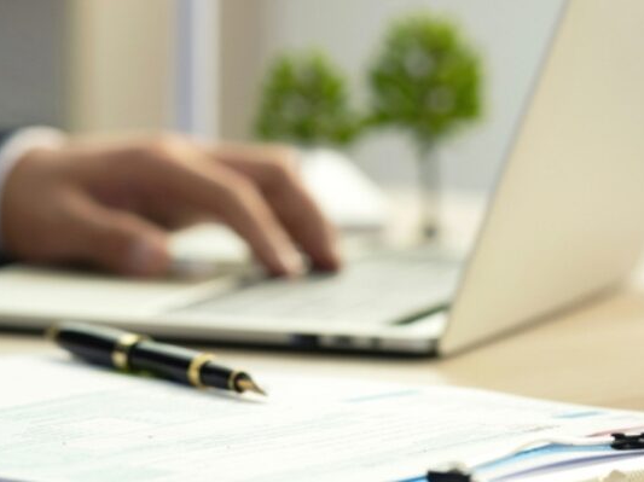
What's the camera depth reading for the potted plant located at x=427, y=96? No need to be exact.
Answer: 6ft
